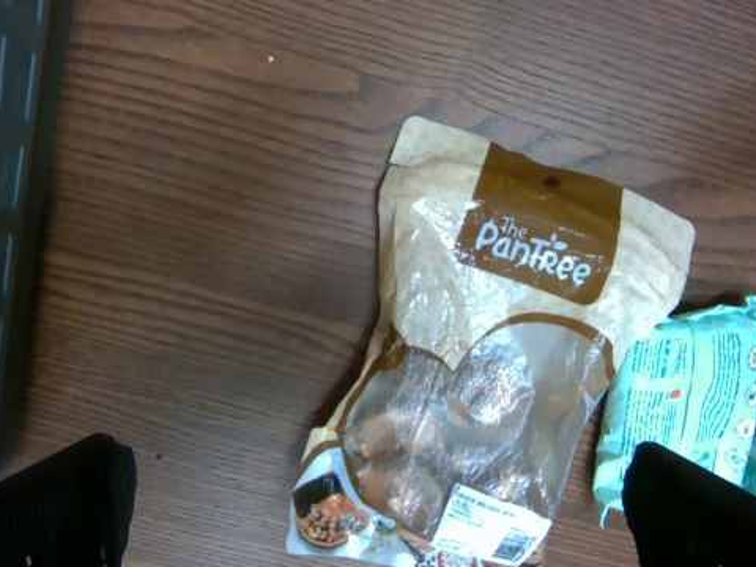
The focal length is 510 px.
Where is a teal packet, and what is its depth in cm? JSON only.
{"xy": [684, 388], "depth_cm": 25.4}
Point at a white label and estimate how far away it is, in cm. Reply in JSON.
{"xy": [492, 529], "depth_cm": 24.8}
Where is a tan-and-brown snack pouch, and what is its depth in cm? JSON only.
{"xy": [534, 260], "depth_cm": 23.2}
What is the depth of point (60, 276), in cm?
25.7
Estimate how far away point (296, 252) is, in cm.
26.1
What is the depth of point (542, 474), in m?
0.245
